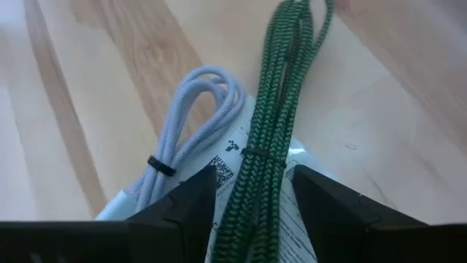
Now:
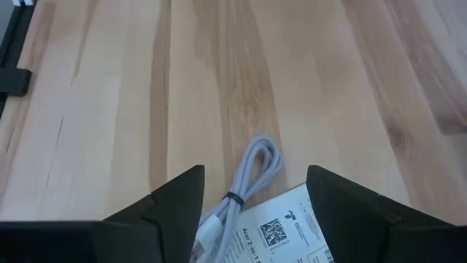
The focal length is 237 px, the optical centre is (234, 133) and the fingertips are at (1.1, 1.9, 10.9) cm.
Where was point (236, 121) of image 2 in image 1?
[147, 69]
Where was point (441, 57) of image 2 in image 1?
out of view
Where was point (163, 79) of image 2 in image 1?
[48, 56]
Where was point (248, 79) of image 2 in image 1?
[144, 18]
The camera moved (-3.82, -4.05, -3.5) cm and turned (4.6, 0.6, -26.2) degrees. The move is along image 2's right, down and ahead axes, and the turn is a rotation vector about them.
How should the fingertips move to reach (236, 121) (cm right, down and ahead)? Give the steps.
Match in image 1: (147, 69)
Lens distortion: small
With the camera's turn undone = (147, 69) rotated by (-4.6, -0.6, 26.2) degrees = (179, 57)
Disparity in y = 57 − 121 = -64 px
Pixels from centre = 57 − 133 = -76 px
Depth = (focal length × move down − pixels from centre × move ahead) ÷ disparity = (237 × (-4.05) − (-76) × (-3.5)) ÷ (-64) = (-959.85 − 266) ÷ (-64) = -1225.85 ÷ (-64) = 19.2 cm
Right of the camera = (x − centre x) × depth ÷ focal length = (236 − 234) × 19.2 ÷ 237 = 0.2 cm
Down from the camera = (y − centre y) × depth ÷ focal length = (121 − 133) × 19.2 ÷ 237 = -1.0 cm
From the fingertips = (right, down, depth) − fingertips = (0.2, -1.0, 19.2) − (1.1, 1.9, 10.9) = (-0.9, -2.9, 8.3) cm
Between the fingers? no
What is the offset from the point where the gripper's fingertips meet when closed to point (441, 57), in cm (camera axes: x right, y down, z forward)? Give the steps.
Match in image 1: out of view, so can't triangulate
Depth by eye ≈ 21.3 cm
Right of the camera ≈ 18.8 cm
Down from the camera ≈ -6.9 cm
From the fingertips = (right, down, depth) − fingertips = (18.8, -6.9, 21.3) − (1.1, 1.9, 10.9) = (17.7, -8.8, 10.4) cm
Between the fingers? no
